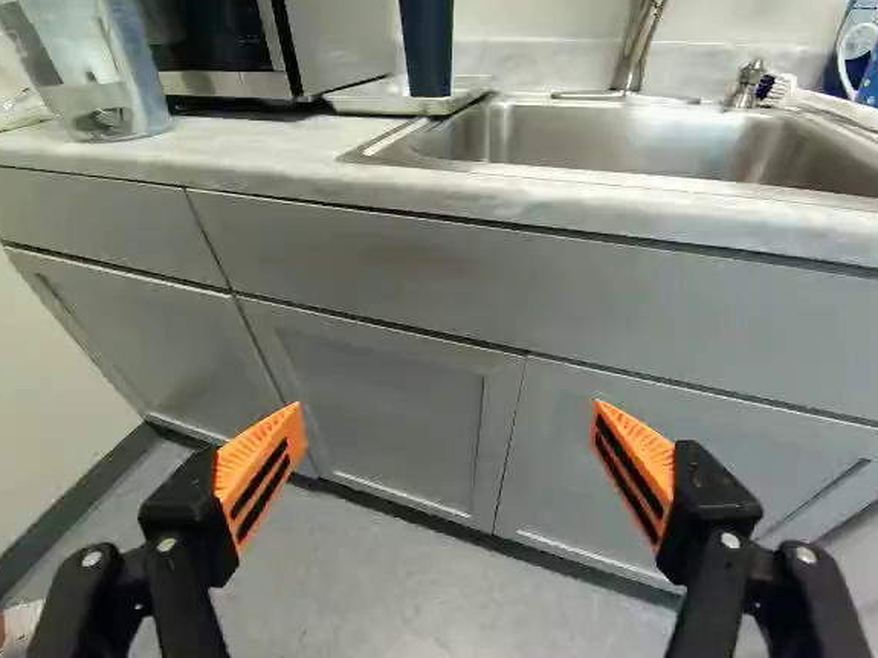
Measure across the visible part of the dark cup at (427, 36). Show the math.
Physical size: about 7.1 cm
Opposite edges: (403, 36), (452, 36)
Size in the image = 452 - 403 = 49 px
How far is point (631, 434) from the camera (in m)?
0.15
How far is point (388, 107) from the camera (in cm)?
57.3
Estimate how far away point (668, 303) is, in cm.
36.1
